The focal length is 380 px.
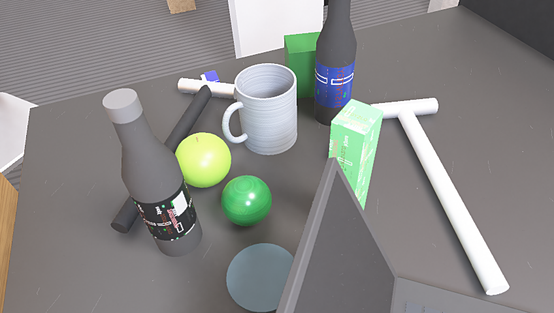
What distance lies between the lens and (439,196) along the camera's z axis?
20.19 inches

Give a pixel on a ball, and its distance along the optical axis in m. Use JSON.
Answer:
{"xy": [246, 200], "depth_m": 0.468}

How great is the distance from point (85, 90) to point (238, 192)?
2.19 m

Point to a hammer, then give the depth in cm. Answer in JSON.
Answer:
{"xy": [446, 191], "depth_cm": 50.7}

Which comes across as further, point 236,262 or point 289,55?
point 289,55

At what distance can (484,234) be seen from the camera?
0.49 meters

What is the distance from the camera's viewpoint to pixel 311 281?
0.903 ft

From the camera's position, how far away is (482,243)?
1.479 ft

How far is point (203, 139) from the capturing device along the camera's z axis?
527mm

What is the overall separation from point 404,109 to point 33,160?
612 mm

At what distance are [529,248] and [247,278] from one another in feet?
1.15

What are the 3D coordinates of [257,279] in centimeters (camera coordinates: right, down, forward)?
(-2.3, 14.7, 45.5)

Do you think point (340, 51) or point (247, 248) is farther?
point (340, 51)

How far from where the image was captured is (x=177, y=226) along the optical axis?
0.44 m

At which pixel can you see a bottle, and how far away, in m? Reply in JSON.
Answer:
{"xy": [153, 177], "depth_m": 0.382}

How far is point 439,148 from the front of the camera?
1.952 feet

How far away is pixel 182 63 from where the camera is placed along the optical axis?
2466 mm

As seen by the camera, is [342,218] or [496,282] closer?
[342,218]

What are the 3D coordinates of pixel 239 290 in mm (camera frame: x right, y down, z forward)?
(-44, 158, 447)

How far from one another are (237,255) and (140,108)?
22.7cm
